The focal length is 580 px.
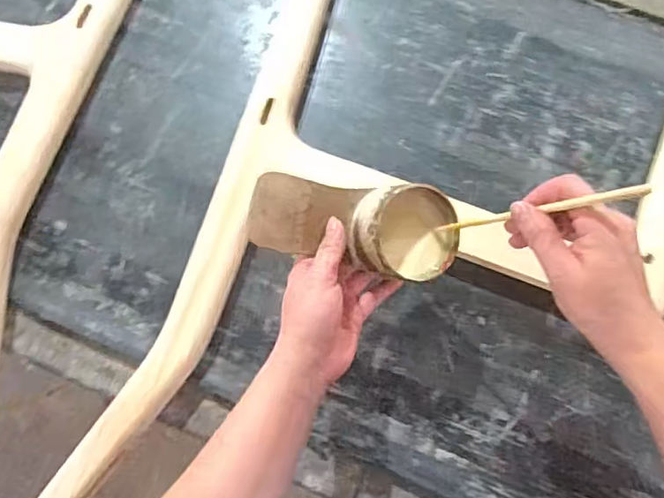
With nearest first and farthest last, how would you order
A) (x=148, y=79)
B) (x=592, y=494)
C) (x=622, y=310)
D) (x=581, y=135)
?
(x=622, y=310)
(x=592, y=494)
(x=581, y=135)
(x=148, y=79)

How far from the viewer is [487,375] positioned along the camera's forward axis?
22.69 inches

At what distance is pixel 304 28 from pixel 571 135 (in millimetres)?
329

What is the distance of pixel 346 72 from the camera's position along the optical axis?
2.161 ft

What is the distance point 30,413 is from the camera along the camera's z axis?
128.5 cm

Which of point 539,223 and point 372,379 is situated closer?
point 539,223

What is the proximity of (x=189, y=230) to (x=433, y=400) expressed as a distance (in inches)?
12.20

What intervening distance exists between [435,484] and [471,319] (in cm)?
15.6

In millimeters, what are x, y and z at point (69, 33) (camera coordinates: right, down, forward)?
(-289, -245, 662)

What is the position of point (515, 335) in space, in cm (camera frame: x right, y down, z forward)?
(18.9, 8.5, 57.7)

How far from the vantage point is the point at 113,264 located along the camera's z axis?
63.6cm

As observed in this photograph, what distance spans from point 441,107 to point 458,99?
0.87 inches

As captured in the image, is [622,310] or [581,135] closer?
[622,310]

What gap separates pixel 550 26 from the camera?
25.23 inches

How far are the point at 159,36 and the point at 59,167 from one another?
0.187 metres

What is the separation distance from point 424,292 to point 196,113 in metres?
0.327

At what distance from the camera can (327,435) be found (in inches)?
22.70

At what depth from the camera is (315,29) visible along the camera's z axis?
25.75 inches

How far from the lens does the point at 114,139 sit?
67.0 cm

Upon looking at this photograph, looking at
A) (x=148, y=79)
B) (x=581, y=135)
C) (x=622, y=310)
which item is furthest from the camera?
(x=148, y=79)

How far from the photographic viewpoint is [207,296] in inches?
23.32

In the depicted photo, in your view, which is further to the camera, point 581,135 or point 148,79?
point 148,79

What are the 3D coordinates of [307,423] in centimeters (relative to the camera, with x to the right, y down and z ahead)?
(-1.3, 12.2, 43.2)
